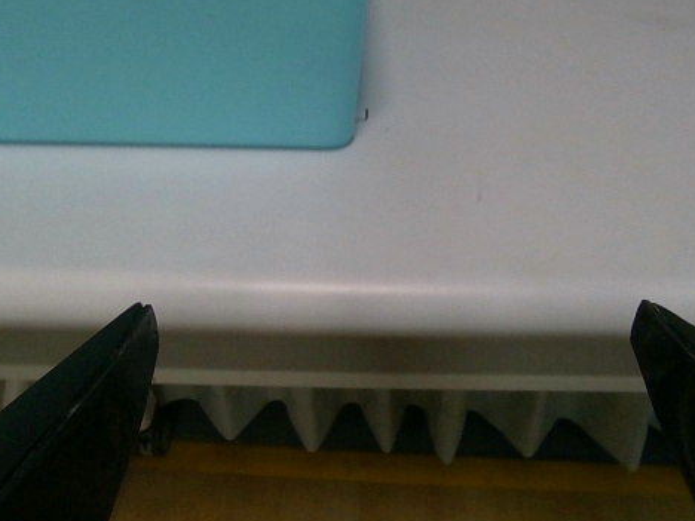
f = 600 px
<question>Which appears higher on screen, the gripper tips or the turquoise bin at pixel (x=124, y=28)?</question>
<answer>In the camera image, the turquoise bin at pixel (x=124, y=28) appears higher than the gripper tips.</answer>
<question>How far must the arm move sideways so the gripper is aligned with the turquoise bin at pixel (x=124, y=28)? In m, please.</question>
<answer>Estimate: 0.106 meters left.</answer>
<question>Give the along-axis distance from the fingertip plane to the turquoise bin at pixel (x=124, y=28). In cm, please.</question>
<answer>About 19.8 centimeters, forward only.</answer>
